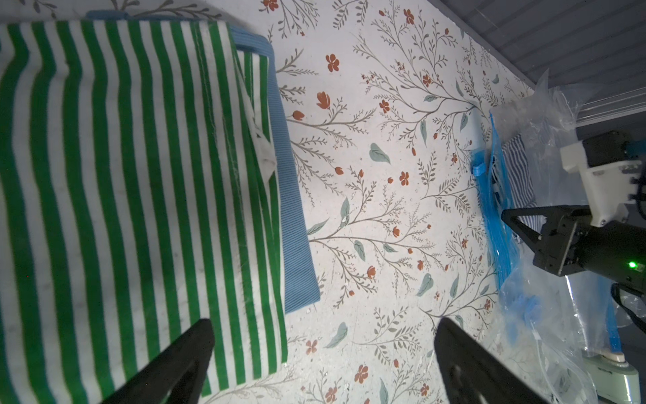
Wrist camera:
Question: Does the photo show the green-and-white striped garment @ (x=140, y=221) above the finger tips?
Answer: yes

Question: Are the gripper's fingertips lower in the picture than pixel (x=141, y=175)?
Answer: yes

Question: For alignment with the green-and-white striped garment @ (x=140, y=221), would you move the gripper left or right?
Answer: left

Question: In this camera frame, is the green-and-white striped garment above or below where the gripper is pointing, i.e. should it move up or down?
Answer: up

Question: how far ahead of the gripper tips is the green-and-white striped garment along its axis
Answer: 0.032 meters

